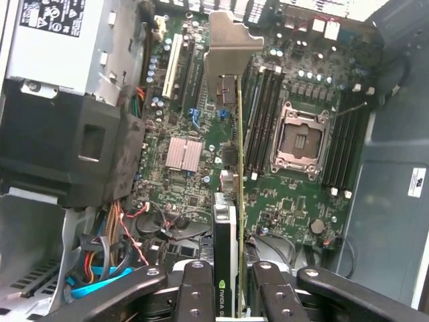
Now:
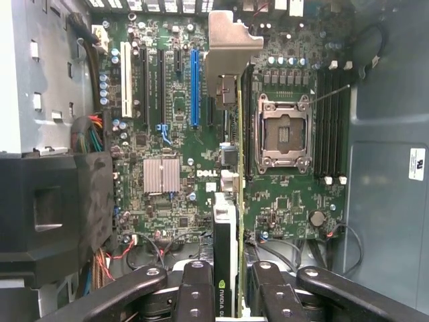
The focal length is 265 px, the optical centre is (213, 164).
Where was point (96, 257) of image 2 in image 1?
[114, 206]
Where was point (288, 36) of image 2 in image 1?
[320, 56]
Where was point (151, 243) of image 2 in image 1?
[161, 214]
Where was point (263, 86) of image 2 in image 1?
[289, 95]
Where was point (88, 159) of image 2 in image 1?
[129, 117]
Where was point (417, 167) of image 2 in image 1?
[417, 185]
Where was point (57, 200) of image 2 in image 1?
[100, 140]
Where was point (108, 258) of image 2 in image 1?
[122, 214]
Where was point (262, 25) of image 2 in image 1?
[299, 42]
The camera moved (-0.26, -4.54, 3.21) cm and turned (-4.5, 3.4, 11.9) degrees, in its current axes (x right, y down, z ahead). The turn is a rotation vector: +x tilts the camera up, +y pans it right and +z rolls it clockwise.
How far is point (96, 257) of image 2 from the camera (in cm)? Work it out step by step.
In image 1: (114, 206)
Lens distortion: small
Corrected for the turn = (114, 206) rotated by (4.5, -3.4, -11.9) degrees = (106, 207)
Parallax in y = 207 − 257 = -50 px
Pixels from centre = 207 − 164 = 43 px
Depth = (focal length × move down − pixels from centre × move ahead) / parallax = (265 × (-4.54) − 43 × 3.21) / (-50) = (-1203.1 − 138.03) / (-50) = -1341.13 / (-50) = 26.8 cm
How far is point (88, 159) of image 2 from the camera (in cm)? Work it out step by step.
In image 1: (129, 117)
Lens distortion: small
Corrected for the turn = (129, 117) rotated by (4.5, -3.4, -11.9) degrees = (100, 115)
Parallax in y = 115 − 159 = -44 px
Pixels from centre = 115 − 164 = -49 px
Depth = (focal length × move down − pixels from centre × move ahead) / parallax = (265 × (-4.54) − (-49) × 3.21) / (-44) = (-1203.1 − (-157.29)) / (-44) = -1045.81 / (-44) = 23.8 cm
